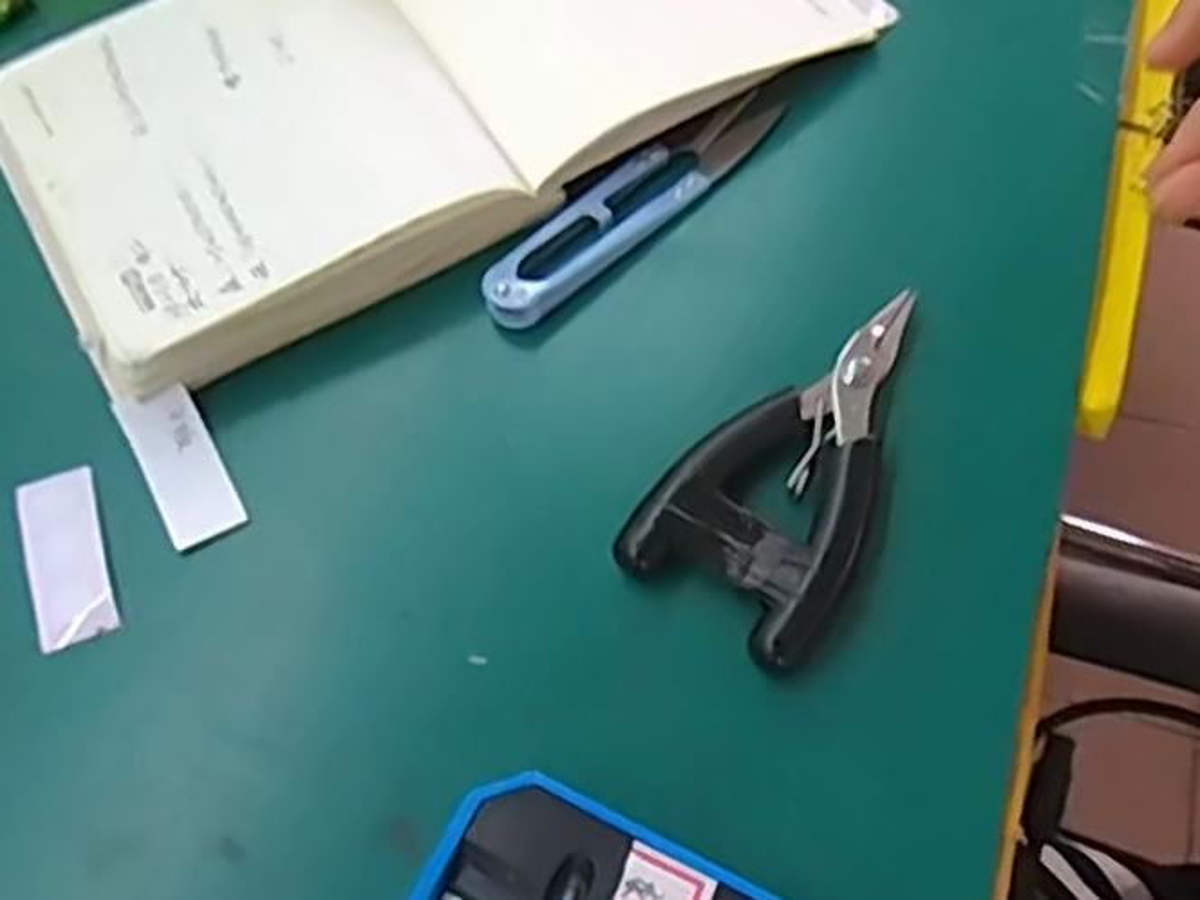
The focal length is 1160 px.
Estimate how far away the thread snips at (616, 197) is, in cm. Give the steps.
Edges: (497, 326), (781, 103)
Physical span across the view ≈ 10.0 cm
Span in the image = sqrt((781 - 497)^2 + (326 - 103)^2) = 361 px
Depth = focal length * physical span / span in the image = 1160 * 10.0 / 361 = 32.1 cm
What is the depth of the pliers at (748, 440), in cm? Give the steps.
Edges: (916, 297), (721, 577)
Physical span across the view ≈ 8.2 cm
Span in the image = sqrt((916 - 721)^2 + (577 - 297)^2) = 341 px
Depth = focal length * physical span / span in the image = 1160 * 8.2 / 341 = 27.9 cm
